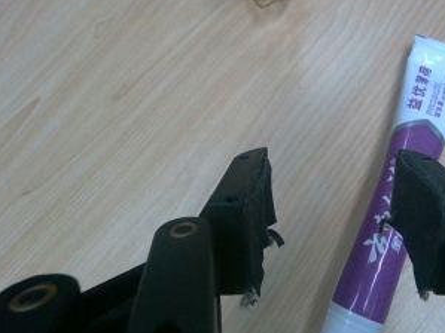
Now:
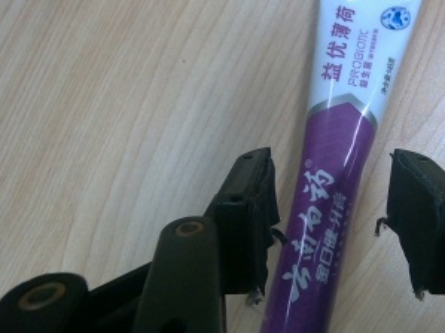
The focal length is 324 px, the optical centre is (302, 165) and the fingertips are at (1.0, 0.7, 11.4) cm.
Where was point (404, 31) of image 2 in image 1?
out of view
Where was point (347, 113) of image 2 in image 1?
[424, 131]
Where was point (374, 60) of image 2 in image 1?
out of view
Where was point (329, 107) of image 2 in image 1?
[411, 126]
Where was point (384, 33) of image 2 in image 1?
out of view
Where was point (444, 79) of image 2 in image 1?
out of view
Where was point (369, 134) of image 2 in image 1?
[439, 151]
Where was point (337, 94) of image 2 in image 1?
[417, 118]
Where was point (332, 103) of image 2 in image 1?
[413, 123]
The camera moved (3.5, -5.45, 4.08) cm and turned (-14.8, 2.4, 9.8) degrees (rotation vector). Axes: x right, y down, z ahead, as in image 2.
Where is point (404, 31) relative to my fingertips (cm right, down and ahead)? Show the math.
In image 1: out of view, so can't triangulate
Depth ≈ 13.9 cm
Right of the camera = (x - centre x) · depth / focal length = (404 - 302) · 13.9 / 324 = 4.4 cm
Down from the camera = (y - centre y) · depth / focal length = (31 - 165) · 13.9 / 324 = -5.7 cm
Offset = (right, down, depth) - fingertips = (4.4, -5.7, 13.9) - (1.0, 0.7, 11.4) = (3.4, -6.4, 2.5) cm
Would closing now pinch that exact spot? no
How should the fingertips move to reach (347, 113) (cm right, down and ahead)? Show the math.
In image 1: (424, 131)
Lens distortion: small
Corrected for the turn = (424, 131) rotated by (14.8, -2.4, -9.8) degrees = (401, 23)
Disparity in y = 23 - 113 = -90 px
Pixels from centre = 23 - 165 = -142 px
Depth = (focal length · move down - pixels from centre · move ahead) / disparity = (324 · (-5.45) - (-142) · 4.08) / (-90) = (-1765.8 - (-579.36)) / (-90) = -1186.44 / (-90) = 13.2 cm
Right of the camera = (x - centre x) · depth / focal length = (347 - 302) · 13.2 / 324 = 1.8 cm
Down from the camera = (y - centre y) · depth / focal length = (113 - 165) · 13.2 / 324 = -2.1 cm
Offset = (right, down, depth) - fingertips = (1.8, -2.1, 13.2) - (1.0, 0.7, 11.4) = (0.8, -2.8, 1.8) cm
Would closing now pinch that exact spot? no
